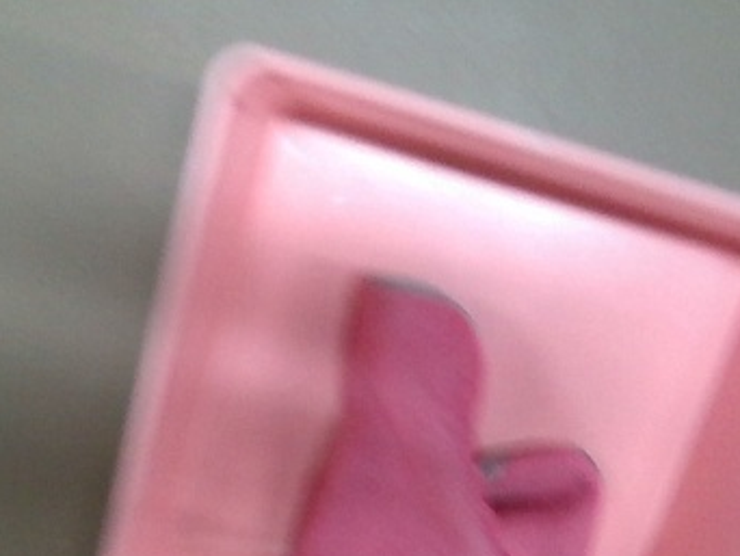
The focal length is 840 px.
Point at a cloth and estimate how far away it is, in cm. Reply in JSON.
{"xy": [431, 500], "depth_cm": 36.8}
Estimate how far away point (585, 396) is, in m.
0.38
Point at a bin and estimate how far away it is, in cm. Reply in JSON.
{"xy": [637, 336], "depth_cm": 37.6}
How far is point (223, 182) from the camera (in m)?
0.29
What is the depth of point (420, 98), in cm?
34.7
